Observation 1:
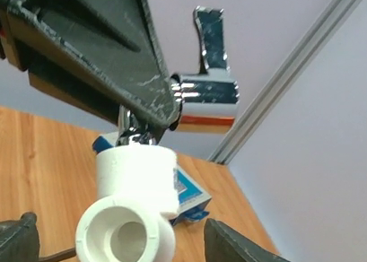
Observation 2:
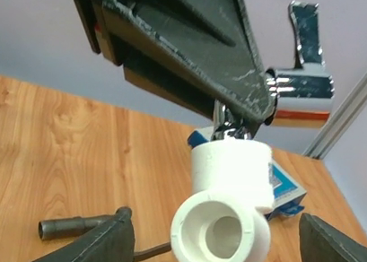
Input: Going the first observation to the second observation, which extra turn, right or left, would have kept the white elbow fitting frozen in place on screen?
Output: Right.
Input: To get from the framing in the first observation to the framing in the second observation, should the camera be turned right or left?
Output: Left.
